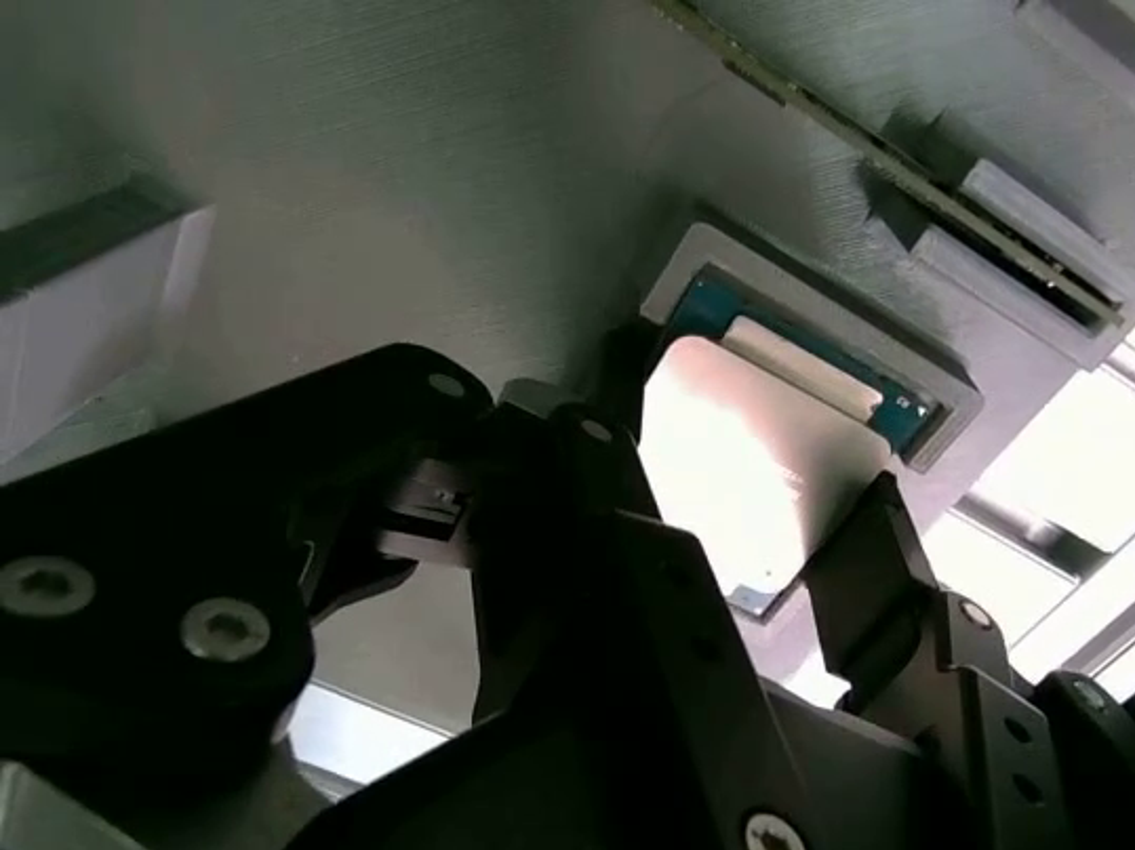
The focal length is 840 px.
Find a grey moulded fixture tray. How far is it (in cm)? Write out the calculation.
Location: (807, 304)
Opposite edges: (664, 262), (969, 424)
Apparent span = √((969 - 664)² + (424 - 262)²) = 345 px
Real span ≈ 5.8 cm
Depth = focal length · real span / apparent span = 840 · 5.8 / 345 = 14.1 cm
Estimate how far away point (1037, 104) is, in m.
0.123
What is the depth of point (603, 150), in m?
0.129
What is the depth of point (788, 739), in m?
0.088
